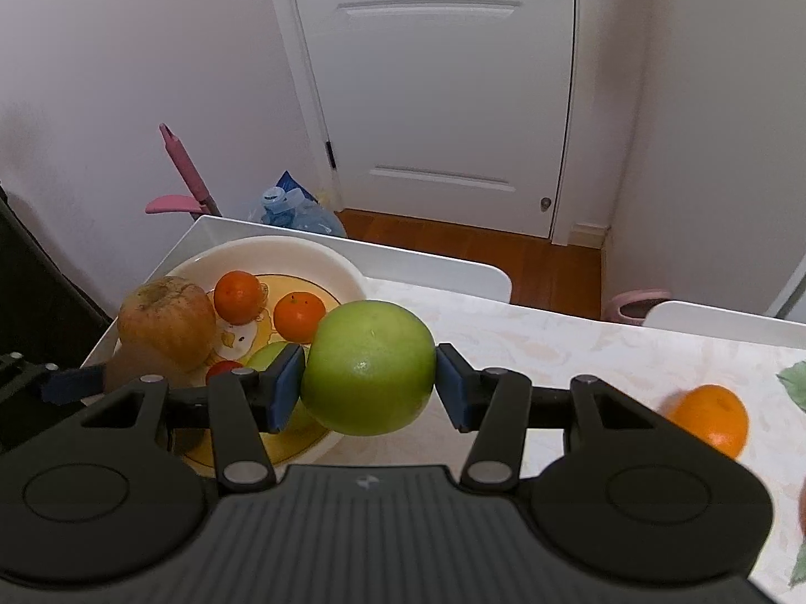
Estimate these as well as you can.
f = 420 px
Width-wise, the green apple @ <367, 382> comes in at 3.9 cm.
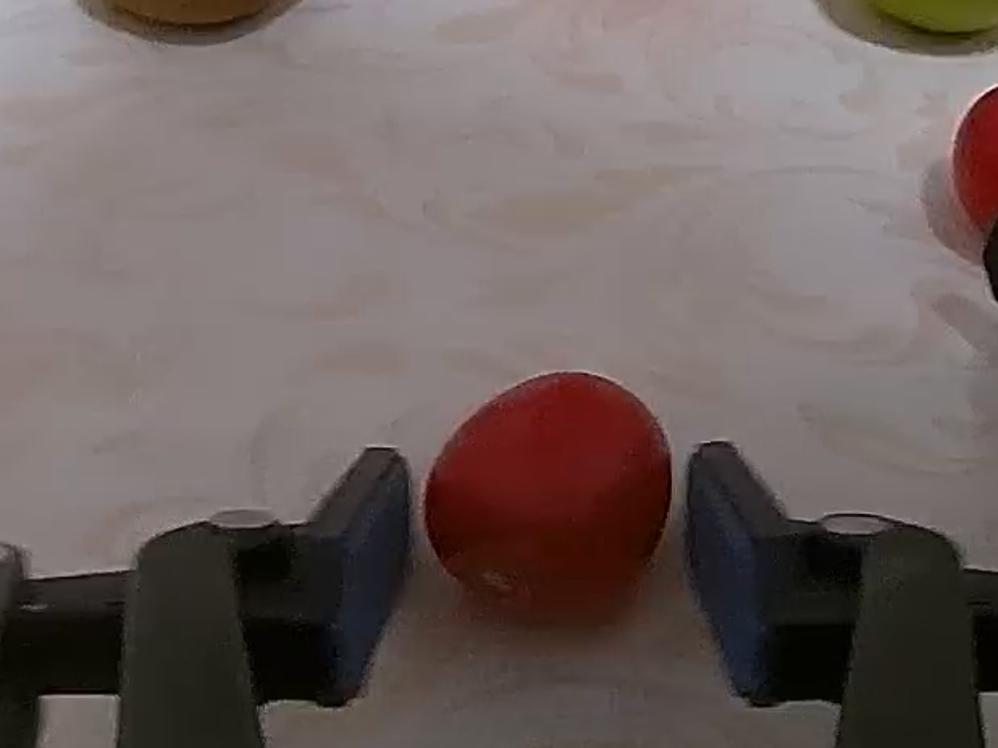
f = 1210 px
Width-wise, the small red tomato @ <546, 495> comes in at 2.9 cm.
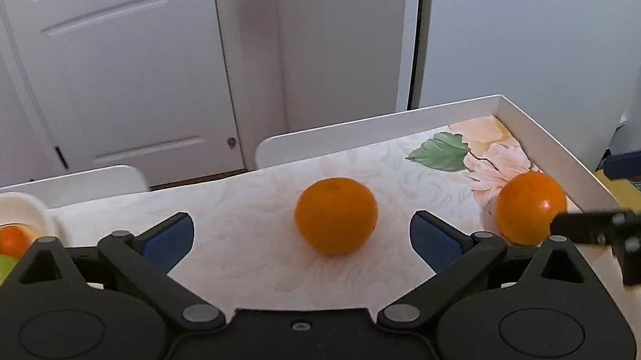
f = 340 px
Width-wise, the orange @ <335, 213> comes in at 5.5 cm.
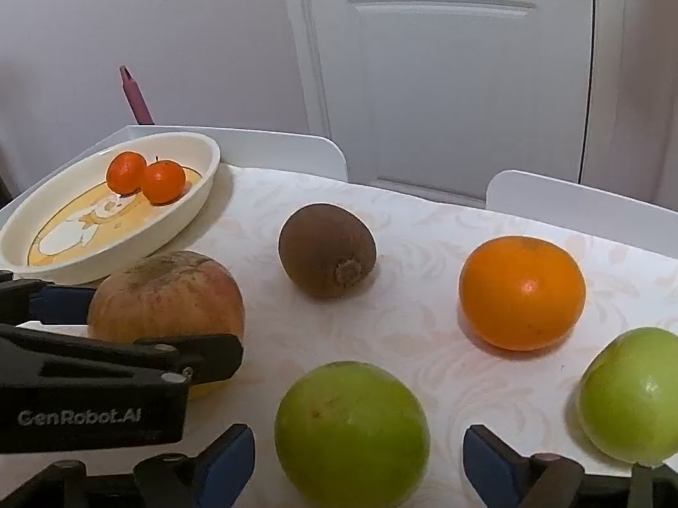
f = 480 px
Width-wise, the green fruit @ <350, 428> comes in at 4.9 cm.
